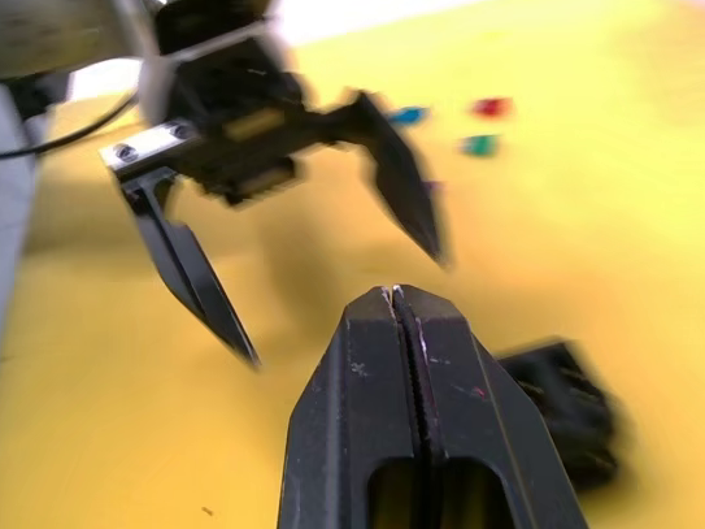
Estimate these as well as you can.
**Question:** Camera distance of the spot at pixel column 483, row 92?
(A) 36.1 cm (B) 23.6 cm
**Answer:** (A) 36.1 cm

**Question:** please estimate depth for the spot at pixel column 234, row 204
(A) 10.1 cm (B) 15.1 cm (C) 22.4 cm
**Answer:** (C) 22.4 cm

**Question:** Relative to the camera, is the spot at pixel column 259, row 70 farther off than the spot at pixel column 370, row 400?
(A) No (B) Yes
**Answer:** (B) Yes

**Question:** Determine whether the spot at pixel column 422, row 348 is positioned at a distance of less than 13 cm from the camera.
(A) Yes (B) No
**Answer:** (A) Yes

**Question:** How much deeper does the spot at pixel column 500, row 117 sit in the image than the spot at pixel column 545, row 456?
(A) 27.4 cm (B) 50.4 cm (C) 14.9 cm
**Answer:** (A) 27.4 cm

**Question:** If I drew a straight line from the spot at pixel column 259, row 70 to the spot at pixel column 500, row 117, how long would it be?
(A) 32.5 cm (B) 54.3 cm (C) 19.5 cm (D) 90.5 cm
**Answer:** (C) 19.5 cm

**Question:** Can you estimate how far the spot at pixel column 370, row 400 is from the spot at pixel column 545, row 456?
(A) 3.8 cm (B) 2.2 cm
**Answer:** (B) 2.2 cm

